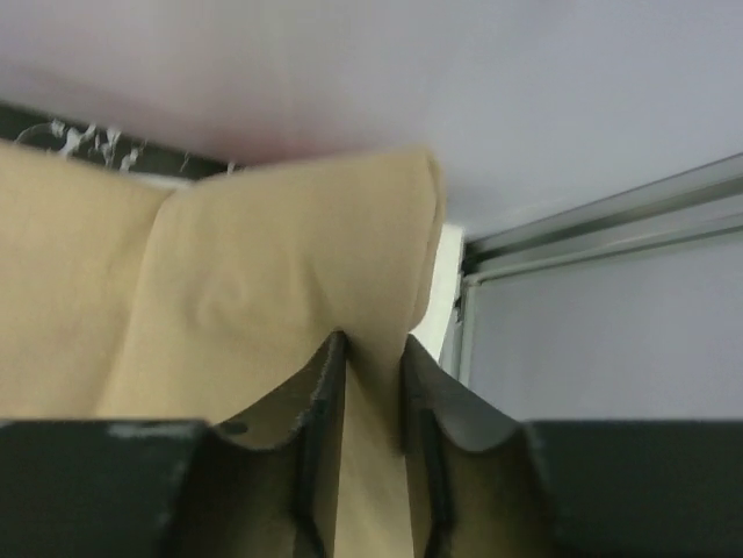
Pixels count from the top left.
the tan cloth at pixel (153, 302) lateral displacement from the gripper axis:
Left by 87 mm
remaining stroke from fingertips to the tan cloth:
29 mm
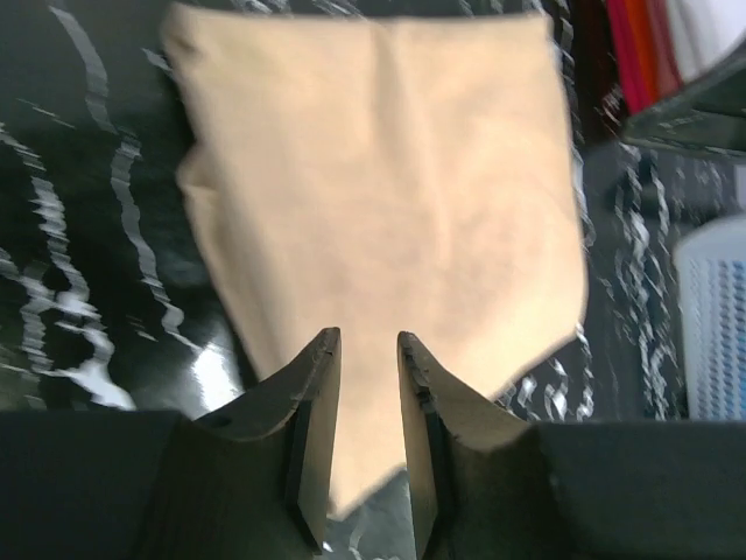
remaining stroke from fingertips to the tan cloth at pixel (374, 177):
103 mm
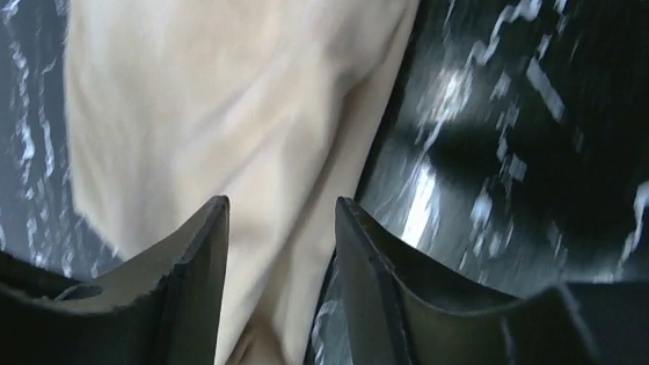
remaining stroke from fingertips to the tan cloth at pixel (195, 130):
78 mm
